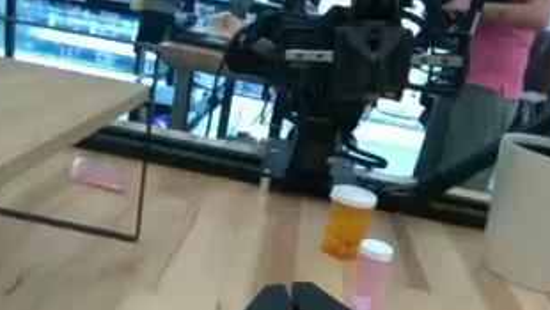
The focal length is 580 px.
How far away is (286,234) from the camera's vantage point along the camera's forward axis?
2.026 feet

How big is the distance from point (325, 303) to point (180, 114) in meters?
2.157

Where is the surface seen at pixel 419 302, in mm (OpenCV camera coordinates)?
(131, 135, 526)

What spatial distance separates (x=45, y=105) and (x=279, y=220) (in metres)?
0.345

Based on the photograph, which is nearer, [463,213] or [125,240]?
[125,240]

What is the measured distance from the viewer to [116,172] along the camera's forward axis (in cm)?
69.6

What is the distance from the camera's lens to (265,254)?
56.1 centimetres

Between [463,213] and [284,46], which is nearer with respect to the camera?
[284,46]

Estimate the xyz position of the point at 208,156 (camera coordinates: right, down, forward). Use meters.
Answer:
(-0.092, 0.004, 0.782)

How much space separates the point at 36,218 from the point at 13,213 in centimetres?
2.4

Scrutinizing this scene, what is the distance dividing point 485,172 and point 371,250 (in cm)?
44.6

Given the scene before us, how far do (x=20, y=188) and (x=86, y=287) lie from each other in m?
0.216

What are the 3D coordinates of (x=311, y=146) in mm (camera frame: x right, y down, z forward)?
(44, -10, 747)

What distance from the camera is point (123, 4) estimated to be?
425.2 centimetres

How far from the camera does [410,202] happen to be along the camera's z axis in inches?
29.87

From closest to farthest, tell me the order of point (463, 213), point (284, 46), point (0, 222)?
1. point (0, 222)
2. point (284, 46)
3. point (463, 213)

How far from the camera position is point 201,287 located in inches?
18.50

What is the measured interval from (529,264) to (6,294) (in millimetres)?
499

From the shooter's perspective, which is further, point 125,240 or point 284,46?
point 284,46

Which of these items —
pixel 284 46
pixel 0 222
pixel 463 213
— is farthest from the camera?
pixel 463 213

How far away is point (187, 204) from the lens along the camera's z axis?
647 mm

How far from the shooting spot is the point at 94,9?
425.3 cm

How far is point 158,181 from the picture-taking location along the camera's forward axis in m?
0.700
